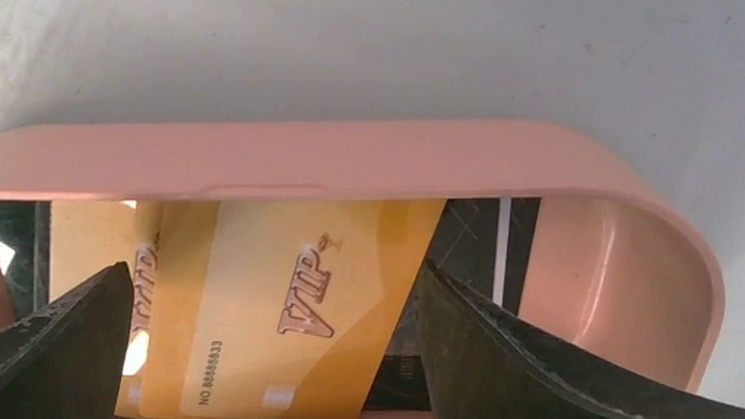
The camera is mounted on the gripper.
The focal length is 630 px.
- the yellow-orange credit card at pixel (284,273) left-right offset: right by 0.003 meters
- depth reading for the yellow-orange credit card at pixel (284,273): 0.160 meters
